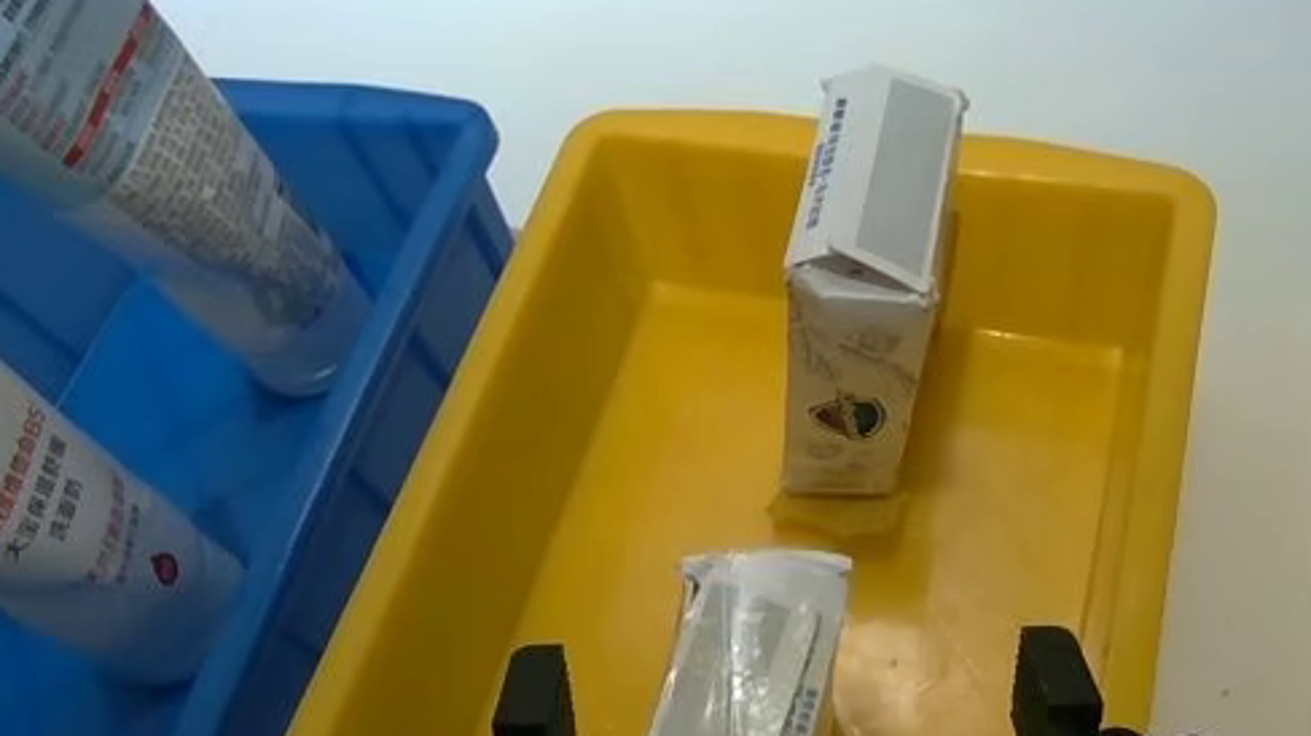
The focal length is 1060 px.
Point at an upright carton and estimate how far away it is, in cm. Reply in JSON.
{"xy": [861, 320], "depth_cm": 23.1}
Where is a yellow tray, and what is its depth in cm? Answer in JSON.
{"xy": [1151, 401], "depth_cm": 24.3}
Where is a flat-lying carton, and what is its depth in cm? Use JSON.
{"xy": [726, 734], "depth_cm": 18.6}
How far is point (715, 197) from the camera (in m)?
0.32
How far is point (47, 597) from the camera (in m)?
0.26
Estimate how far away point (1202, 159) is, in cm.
36.3
